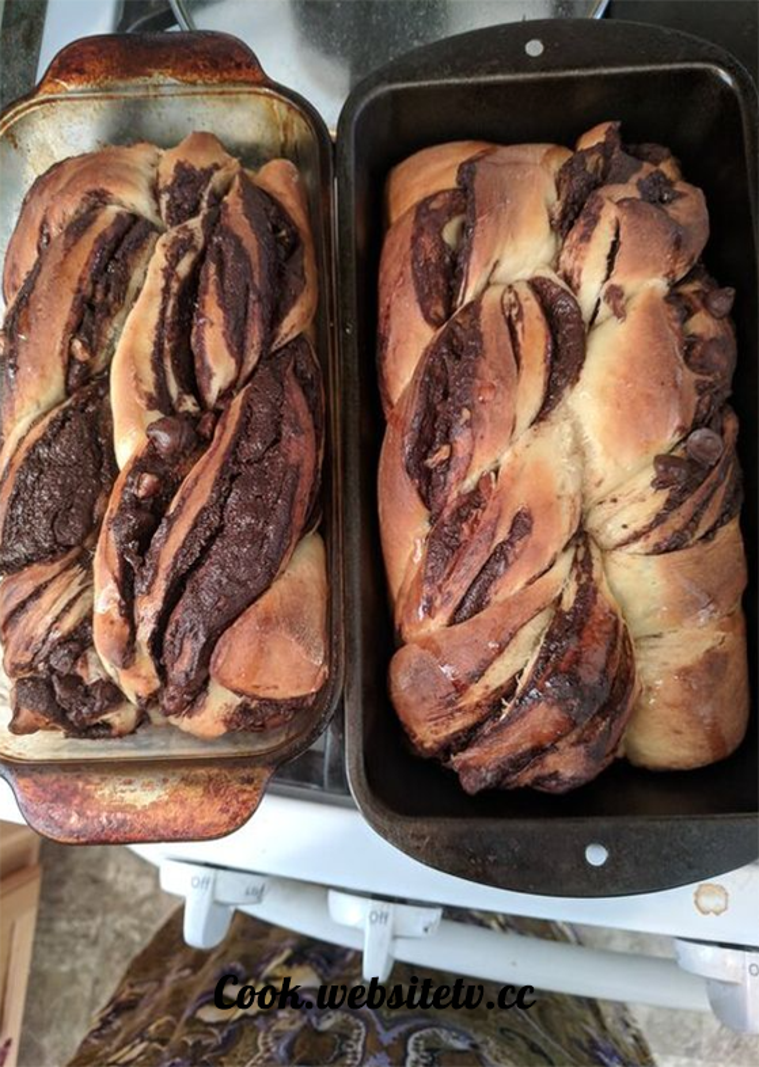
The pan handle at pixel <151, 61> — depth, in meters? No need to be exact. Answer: Its depth is about 0.49 m.
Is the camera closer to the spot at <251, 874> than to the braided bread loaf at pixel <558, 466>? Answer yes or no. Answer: No.
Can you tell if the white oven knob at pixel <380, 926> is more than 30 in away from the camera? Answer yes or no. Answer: No.
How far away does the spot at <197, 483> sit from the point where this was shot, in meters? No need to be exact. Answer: Maybe 0.45 m.
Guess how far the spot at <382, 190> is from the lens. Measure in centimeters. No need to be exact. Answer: 52 cm or so.
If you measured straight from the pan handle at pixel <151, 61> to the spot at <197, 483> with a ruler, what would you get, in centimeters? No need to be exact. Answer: The distance is about 17 cm.
